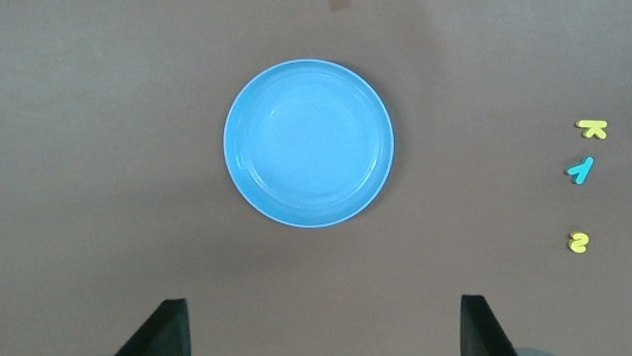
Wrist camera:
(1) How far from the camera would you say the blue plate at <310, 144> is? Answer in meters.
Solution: 0.553 meters.
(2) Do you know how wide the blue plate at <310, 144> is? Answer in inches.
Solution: 7.8 inches.
